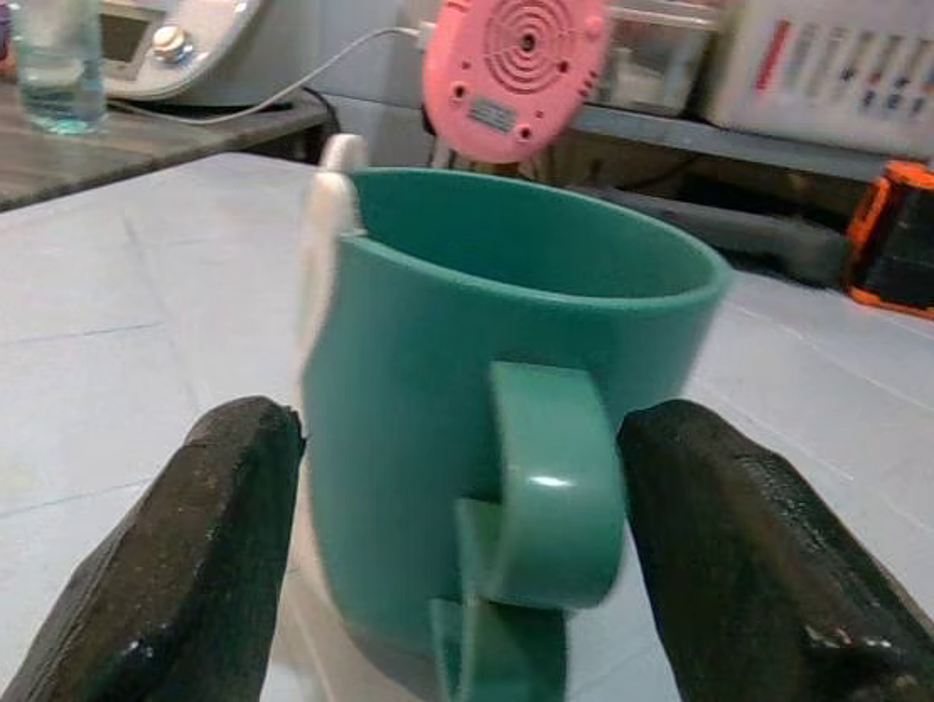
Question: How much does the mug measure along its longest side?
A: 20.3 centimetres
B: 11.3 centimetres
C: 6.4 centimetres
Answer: B

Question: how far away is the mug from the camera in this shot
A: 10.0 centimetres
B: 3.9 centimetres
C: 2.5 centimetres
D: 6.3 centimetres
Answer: A

